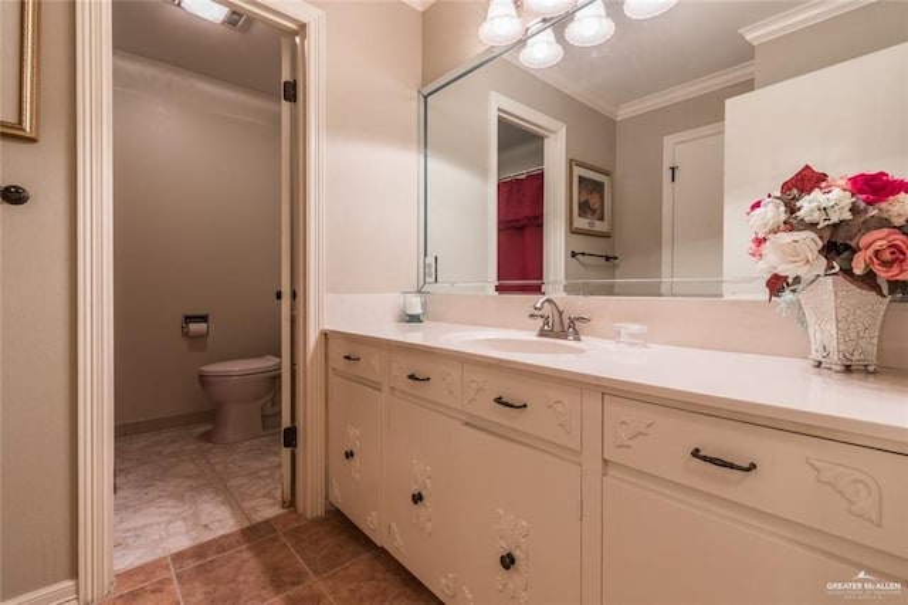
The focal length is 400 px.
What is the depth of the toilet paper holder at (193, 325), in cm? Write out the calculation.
Edge pixels: (181, 325), (209, 325)
Actual span ≈ 19.0 cm
Span in the image = 209 - 181 = 28 px
Depth = focal length * actual span / span in the image = 400 * 19.0 / 28 = 271.4 cm
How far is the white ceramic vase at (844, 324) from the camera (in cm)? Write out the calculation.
Edge pixels: (841, 275), (841, 371)
Actual span ≈ 18.1 cm
Span in the image = 371 - 275 = 96 px
Depth = focal length * actual span / span in the image = 400 * 18.1 / 96 = 75.4 cm
